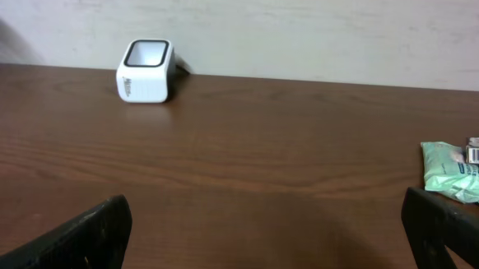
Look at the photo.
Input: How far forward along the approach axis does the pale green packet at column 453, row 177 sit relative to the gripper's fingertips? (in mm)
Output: Around 189 mm forward.
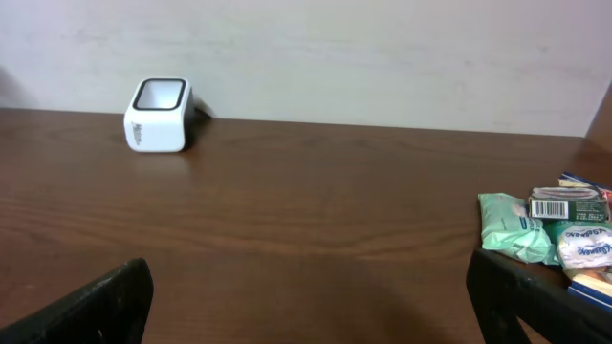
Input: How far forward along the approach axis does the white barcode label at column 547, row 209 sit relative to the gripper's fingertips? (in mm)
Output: Around 215 mm forward.
